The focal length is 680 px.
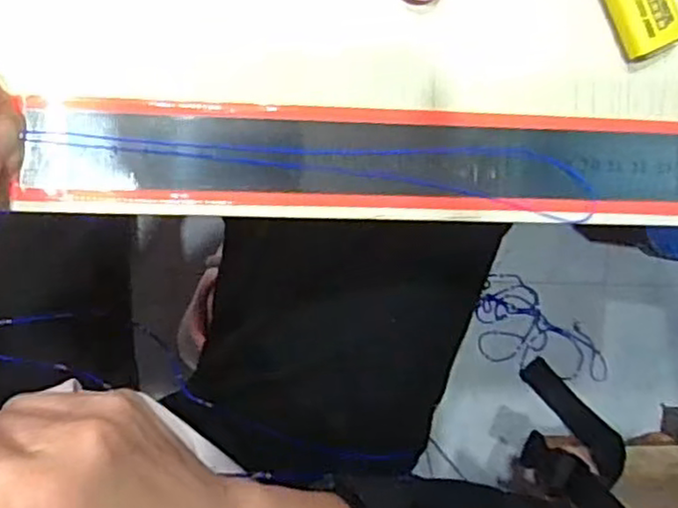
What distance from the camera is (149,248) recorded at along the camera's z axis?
704 mm

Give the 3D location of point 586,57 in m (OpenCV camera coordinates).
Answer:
(0.089, -0.073, 0.253)

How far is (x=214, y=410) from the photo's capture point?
0.43 meters

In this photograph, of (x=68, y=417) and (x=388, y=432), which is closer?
(x=68, y=417)

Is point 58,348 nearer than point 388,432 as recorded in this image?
No

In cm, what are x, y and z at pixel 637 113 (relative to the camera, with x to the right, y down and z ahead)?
(10.9, -5.3, 26.2)

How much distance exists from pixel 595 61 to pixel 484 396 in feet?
2.02

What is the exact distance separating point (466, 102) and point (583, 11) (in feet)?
0.18

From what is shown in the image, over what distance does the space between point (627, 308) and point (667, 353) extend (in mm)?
80

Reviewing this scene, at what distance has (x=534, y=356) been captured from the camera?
83.0 centimetres

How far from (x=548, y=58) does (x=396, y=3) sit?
5.9 cm

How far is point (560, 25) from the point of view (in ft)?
0.81

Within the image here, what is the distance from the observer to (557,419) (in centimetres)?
82.8

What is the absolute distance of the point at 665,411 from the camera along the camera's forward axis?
0.87 m

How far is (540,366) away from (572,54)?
0.63 metres

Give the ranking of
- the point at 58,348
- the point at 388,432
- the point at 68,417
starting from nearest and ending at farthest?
the point at 68,417 < the point at 388,432 < the point at 58,348

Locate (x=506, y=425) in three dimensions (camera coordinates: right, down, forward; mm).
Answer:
(187, 191, 834)

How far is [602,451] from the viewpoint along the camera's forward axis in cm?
82.1

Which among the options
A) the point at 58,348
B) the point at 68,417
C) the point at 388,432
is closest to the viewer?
the point at 68,417

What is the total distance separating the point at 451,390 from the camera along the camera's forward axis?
798 mm

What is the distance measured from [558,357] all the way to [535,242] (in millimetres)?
139

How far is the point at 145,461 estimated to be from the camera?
0.824 ft
